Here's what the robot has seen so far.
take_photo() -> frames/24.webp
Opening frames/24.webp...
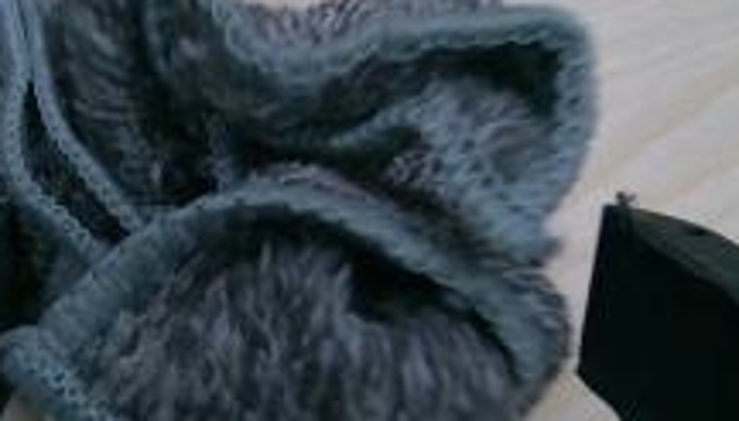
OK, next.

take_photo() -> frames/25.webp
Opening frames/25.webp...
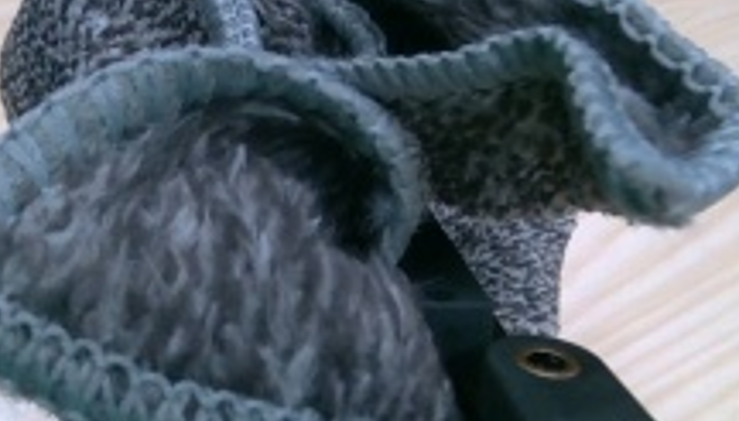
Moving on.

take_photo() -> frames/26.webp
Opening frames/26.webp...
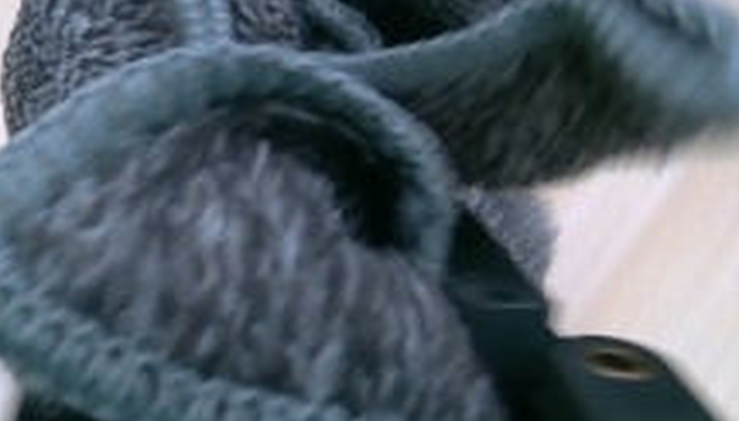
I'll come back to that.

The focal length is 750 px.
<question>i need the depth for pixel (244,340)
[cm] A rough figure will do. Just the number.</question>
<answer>7</answer>
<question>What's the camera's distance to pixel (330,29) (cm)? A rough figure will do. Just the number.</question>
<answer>10</answer>
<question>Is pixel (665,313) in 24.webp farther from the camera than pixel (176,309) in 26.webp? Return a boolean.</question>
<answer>True</answer>
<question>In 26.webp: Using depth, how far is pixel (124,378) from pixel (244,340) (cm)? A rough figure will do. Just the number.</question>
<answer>1</answer>
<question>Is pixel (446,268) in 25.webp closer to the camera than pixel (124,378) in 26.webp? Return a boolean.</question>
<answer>False</answer>
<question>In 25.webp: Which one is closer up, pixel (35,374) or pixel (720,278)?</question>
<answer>pixel (35,374)</answer>
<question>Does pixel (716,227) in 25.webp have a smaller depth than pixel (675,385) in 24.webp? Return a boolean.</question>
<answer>False</answer>
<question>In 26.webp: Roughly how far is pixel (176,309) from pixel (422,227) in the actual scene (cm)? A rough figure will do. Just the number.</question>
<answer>3</answer>
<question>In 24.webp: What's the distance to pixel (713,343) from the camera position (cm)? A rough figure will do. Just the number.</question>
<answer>8</answer>
